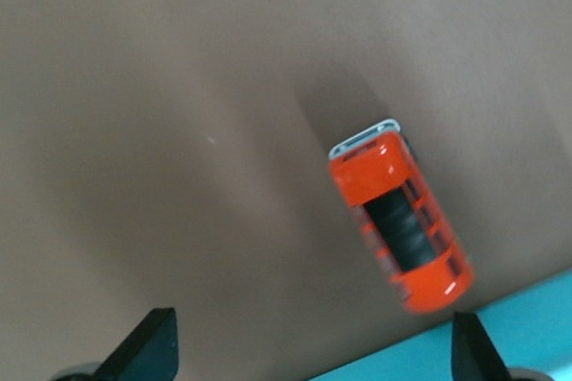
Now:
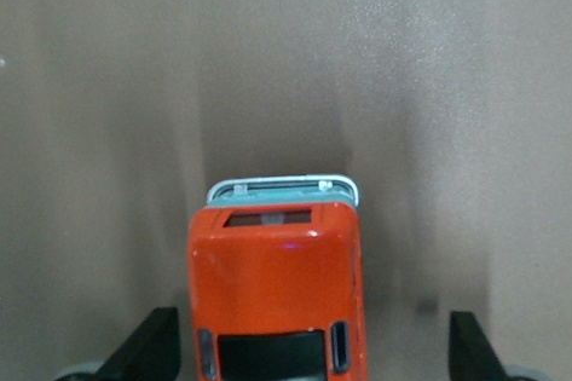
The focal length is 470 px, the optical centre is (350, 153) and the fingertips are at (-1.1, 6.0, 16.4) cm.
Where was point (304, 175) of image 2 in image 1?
[369, 128]
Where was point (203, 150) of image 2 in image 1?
[317, 138]
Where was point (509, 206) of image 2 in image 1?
[481, 97]
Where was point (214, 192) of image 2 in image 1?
[332, 154]
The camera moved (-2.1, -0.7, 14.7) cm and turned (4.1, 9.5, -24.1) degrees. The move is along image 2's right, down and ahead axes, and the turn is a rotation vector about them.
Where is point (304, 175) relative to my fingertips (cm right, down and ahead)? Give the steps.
Same point in image 1: (369, 128)
Lens distortion: small
Without the rotation = (369, 128) rotated by (-4.1, -9.5, 24.1) degrees = (295, 154)
Parallax in y = 154 - 175 = -21 px
Pixels from centre = 154 - 153 = 1 px
Depth = (focal length × move down - pixels from centre × move ahead) / parallax = (470 × (-0.7) - 1 × 14.7) / (-21) = (-329 - 14.7) / (-21) = -343.7 / (-21) = 16.4 cm
Right of the camera = (x - centre x) × depth / focal length = (304 - 350) × 16.4 / 470 = -1.6 cm
Down from the camera = (y - centre y) × depth / focal length = (175 - 153) × 16.4 / 470 = 0.8 cm
Offset = (right, down, depth) - fingertips = (-1.6, 0.8, 16.4) - (-1.1, 6.0, 16.4) = (-0.5, -5.2, 0.0) cm
Between the fingers? no
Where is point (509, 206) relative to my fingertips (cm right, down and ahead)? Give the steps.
Same point in image 1: (481, 97)
Lens distortion: small
Without the rotation = (481, 97) rotated by (-4.1, -9.5, 24.1) degrees = (406, 172)
Parallax in x = 406 - 509 = -103 px
Pixels from centre = 406 - 350 = 56 px
Depth = (focal length × move right - pixels from centre × move ahead) / parallax = (470 × (-2.1) - 56 × 14.7) / (-103) = (-987 - 823.2) / (-103) = -1810.2 / (-103) = 17.6 cm
Right of the camera = (x - centre x) × depth / focal length = (509 - 350) × 17.6 / 470 = 6.0 cm
Down from the camera = (y - centre y) × depth / focal length = (206 - 153) × 17.6 / 470 = 2.0 cm
Offset = (right, down, depth) - fingertips = (6.0, 2.0, 17.6) - (-1.1, 6.0, 16.4) = (7.1, -4.0, 1.2) cm
Between the fingers? no
